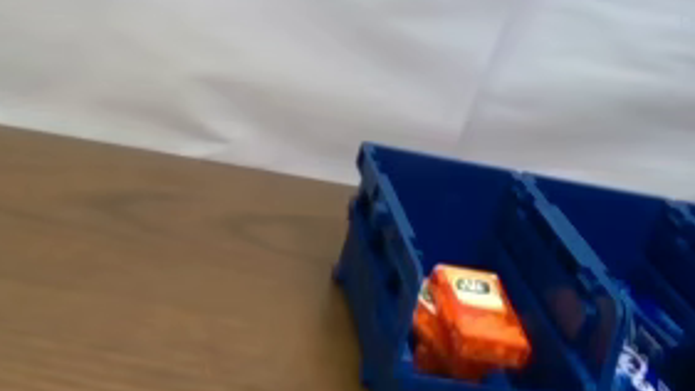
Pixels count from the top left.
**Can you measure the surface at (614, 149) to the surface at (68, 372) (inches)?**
Looks like 17.7 in.

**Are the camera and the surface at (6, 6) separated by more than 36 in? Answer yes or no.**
No

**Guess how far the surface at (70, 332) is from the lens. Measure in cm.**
I'd estimate 37.7 cm.

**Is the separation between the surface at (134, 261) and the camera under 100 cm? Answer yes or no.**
Yes

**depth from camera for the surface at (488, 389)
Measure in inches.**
15.0 in.

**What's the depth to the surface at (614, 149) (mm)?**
The camera is 647 mm from the surface at (614, 149).

